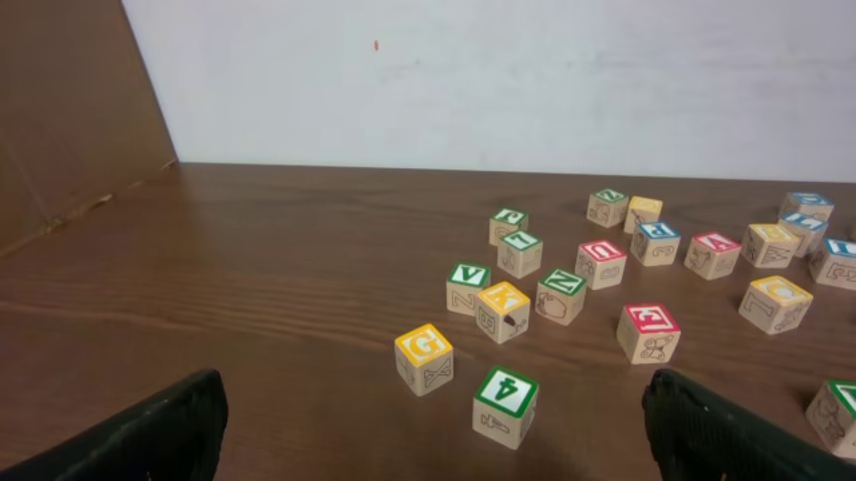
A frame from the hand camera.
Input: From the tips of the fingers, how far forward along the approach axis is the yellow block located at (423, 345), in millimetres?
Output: 159 millimetres.
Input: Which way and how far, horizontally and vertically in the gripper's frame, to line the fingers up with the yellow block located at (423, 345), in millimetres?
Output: Left: 4 millimetres, then down: 118 millimetres.
